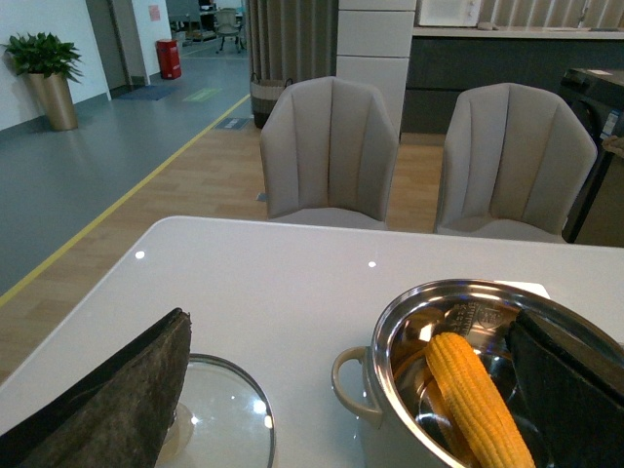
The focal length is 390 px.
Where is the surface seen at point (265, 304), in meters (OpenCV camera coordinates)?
(-0.073, 0.103, 0.628)

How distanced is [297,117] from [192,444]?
1.128 m

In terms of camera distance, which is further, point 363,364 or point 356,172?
point 356,172

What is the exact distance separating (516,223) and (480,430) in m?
1.250

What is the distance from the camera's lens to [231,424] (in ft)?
1.456

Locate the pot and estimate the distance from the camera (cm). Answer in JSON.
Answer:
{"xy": [391, 380], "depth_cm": 32.9}

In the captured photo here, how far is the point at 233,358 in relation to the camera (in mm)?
530

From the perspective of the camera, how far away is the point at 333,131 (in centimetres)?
136.8

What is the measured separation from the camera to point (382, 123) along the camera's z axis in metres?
1.271

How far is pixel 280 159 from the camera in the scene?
1.382 meters

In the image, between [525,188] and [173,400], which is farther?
[525,188]

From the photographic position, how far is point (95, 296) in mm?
644

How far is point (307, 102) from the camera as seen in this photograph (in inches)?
51.97

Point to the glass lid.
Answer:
(222,418)

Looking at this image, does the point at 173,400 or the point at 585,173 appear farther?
the point at 585,173

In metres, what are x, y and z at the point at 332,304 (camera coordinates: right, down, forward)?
(0.035, 0.103, 0.627)

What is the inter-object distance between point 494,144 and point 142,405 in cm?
140.3

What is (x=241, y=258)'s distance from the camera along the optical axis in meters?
0.735

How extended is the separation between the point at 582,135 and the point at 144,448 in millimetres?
1410

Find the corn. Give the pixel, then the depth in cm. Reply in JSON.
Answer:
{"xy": [479, 405], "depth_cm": 35.5}
